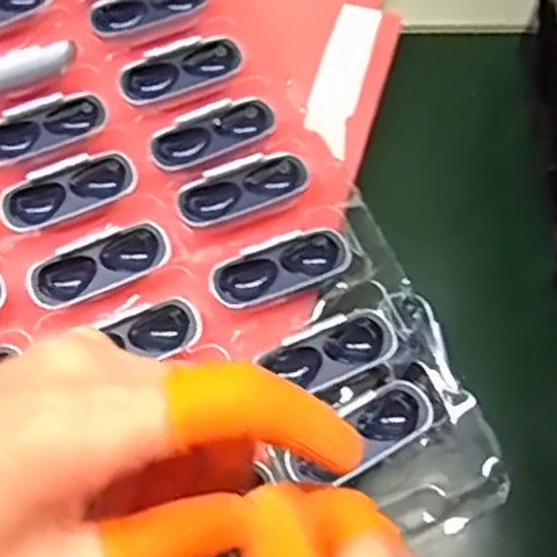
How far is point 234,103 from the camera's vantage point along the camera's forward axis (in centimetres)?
36.9

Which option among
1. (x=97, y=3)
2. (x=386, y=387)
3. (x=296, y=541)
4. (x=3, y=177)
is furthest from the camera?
(x=97, y=3)

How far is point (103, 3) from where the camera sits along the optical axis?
1.291ft

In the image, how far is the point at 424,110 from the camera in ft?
1.353

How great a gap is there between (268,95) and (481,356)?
0.517 feet

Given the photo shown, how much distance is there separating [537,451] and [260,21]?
240mm

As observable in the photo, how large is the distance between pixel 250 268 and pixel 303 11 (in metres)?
0.150

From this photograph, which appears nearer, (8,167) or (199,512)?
(199,512)

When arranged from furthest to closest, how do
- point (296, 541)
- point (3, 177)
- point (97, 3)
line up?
point (97, 3) → point (3, 177) → point (296, 541)

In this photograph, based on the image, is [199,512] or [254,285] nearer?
[199,512]

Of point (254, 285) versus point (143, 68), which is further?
point (143, 68)

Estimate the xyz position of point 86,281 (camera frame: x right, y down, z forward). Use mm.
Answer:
(-82, 2, 333)

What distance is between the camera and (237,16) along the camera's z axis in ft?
1.277

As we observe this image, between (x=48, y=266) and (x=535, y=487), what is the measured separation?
0.755 ft

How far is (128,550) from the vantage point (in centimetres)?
19.3

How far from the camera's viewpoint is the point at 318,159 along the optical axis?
36.2 cm

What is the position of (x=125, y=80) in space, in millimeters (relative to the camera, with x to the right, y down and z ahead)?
(-71, -92, 374)

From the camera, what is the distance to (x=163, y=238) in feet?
1.115

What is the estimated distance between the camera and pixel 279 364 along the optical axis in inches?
12.49

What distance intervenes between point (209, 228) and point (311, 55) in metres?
0.114

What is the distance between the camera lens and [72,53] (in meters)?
0.377

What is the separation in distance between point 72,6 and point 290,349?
20.4 cm

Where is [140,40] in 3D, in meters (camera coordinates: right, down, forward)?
(-0.067, -0.114, 0.388)
